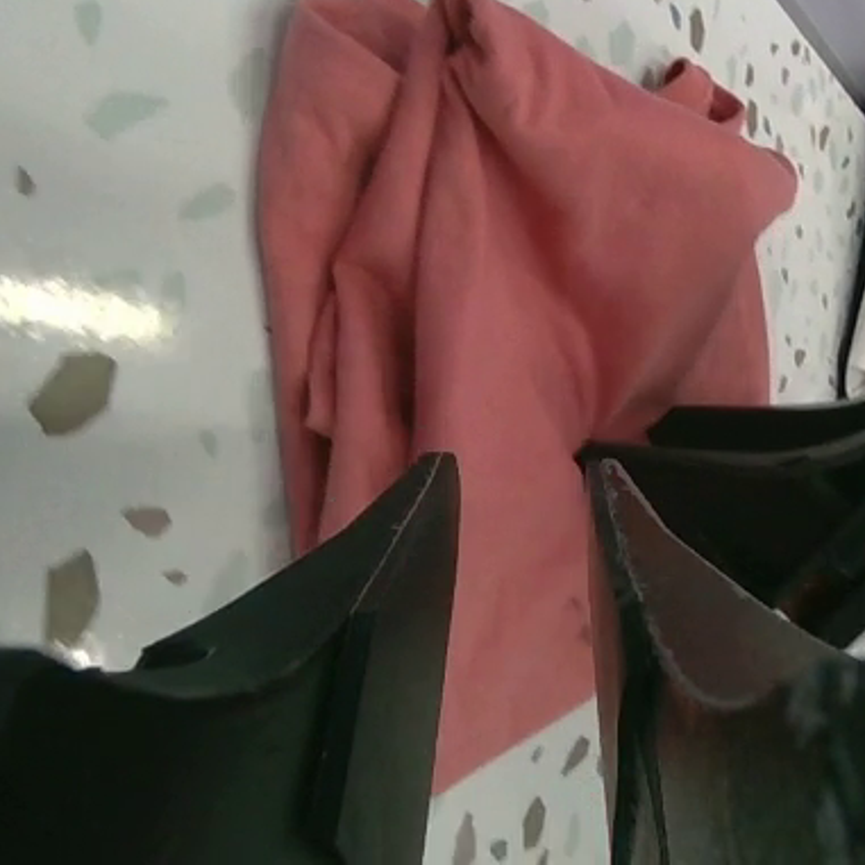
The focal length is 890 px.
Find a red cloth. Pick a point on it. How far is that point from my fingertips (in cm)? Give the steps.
Where the fingertips would meet: at (519, 474), depth ≈ 14.8 cm
Red cloth: at (511, 234), depth ≈ 24.0 cm
Forward = object depth - fingertip depth = 24.0 - 14.8 = 9.2 cm
Right of the fingertips ≈ -0.7 cm
Down from the fingertips ≈ -4.9 cm
Straight-line distance = √(forward² + right² + down²) = √(9.2² + (-0.7)² + (-4.9)²) = 10.4 cm
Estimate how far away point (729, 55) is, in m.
0.42
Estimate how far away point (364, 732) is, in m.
0.08
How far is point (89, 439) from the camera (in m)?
0.18
